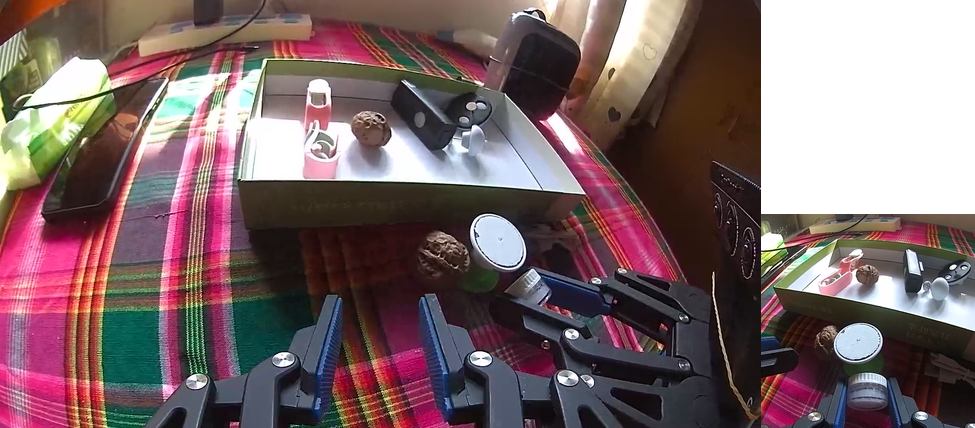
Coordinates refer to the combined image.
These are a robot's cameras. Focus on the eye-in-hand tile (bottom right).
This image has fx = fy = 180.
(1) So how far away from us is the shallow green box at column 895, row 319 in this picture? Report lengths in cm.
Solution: The shallow green box at column 895, row 319 sits about 13.4 centimetres away.
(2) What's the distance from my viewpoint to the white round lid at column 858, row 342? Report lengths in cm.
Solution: The camera is 11.9 centimetres from the white round lid at column 858, row 342.
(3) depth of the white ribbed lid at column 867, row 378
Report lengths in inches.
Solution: That's 4.2 inches.
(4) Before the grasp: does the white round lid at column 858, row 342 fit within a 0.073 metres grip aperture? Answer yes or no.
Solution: yes
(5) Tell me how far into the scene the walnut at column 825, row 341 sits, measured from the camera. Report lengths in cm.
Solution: I'd estimate 13.0 centimetres.
